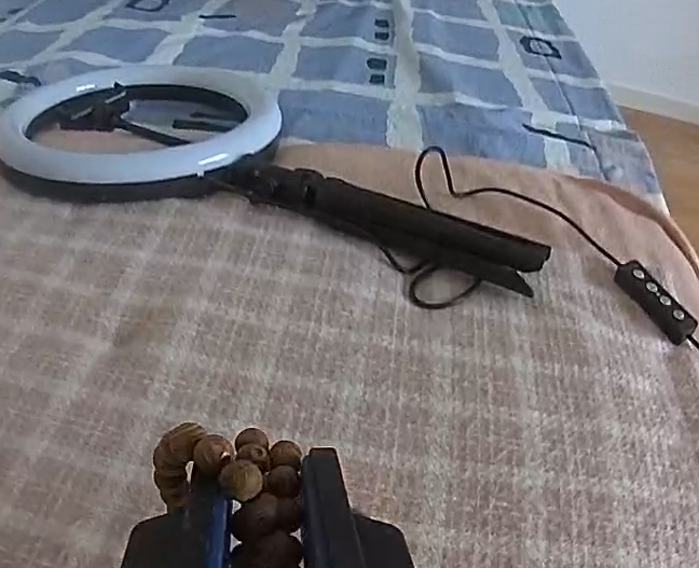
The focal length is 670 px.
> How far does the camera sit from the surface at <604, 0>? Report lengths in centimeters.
141.0 cm.
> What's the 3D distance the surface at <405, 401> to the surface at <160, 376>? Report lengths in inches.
5.1 in.
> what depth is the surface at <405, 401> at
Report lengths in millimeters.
346 mm.
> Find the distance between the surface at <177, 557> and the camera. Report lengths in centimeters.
8.2 cm.
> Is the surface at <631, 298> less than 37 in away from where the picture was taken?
Yes.
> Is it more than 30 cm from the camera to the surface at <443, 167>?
Yes.
